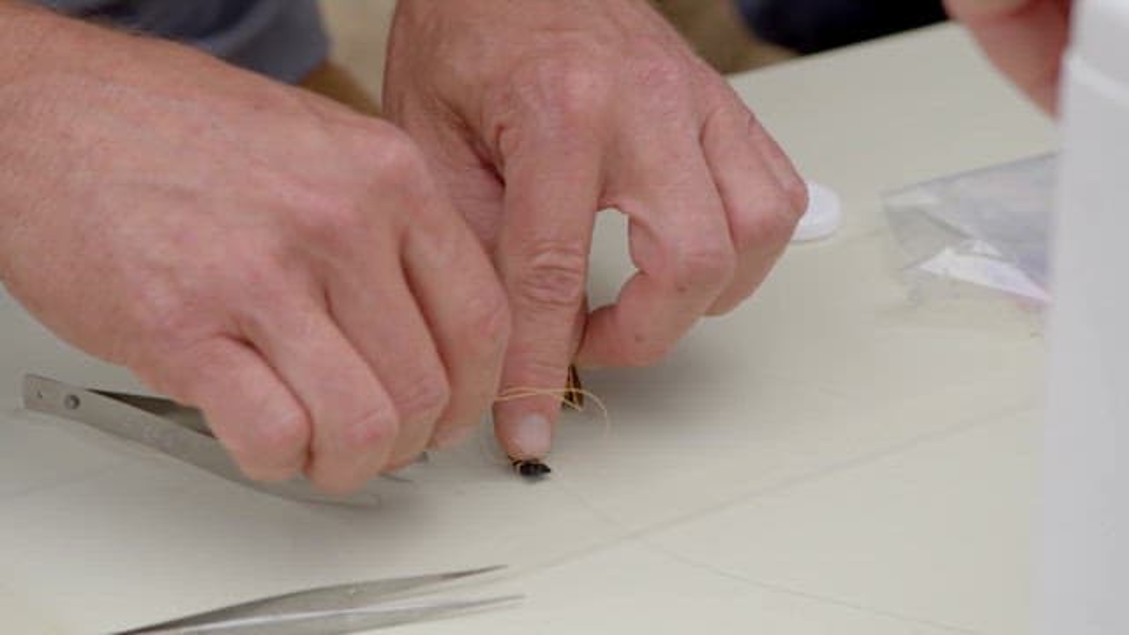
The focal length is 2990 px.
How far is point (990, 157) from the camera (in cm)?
103.0
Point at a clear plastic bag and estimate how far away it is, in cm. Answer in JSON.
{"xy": [979, 230], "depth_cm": 97.2}
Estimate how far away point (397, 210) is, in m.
0.81
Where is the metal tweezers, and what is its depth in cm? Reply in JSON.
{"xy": [164, 433], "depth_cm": 87.3}
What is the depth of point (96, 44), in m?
0.84
